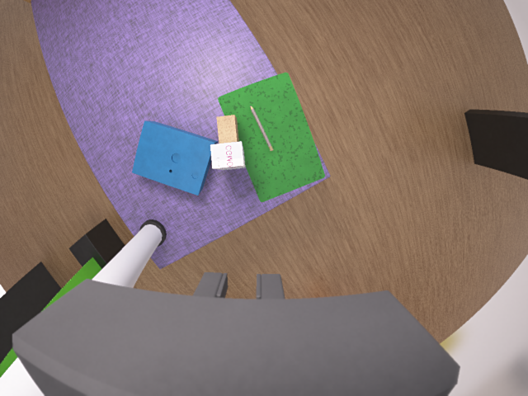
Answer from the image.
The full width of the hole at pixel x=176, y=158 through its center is 26 millimeters.
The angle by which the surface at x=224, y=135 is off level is 0°.
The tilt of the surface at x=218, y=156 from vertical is 79°.
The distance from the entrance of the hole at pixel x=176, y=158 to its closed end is 6 millimeters.
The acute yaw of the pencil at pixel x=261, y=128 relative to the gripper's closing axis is 64°.
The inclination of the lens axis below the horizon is 73°.
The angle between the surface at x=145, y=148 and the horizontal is 0°.
